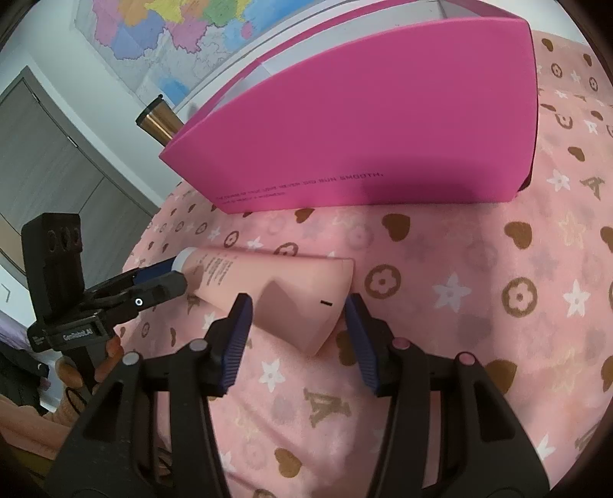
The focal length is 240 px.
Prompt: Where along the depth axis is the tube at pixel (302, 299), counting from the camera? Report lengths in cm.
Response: 12.8

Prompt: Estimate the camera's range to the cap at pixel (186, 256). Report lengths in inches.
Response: 7.9

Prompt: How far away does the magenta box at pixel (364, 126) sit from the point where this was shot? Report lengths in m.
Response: 0.103

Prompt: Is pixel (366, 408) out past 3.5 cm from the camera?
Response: Yes

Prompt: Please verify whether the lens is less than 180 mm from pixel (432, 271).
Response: Yes

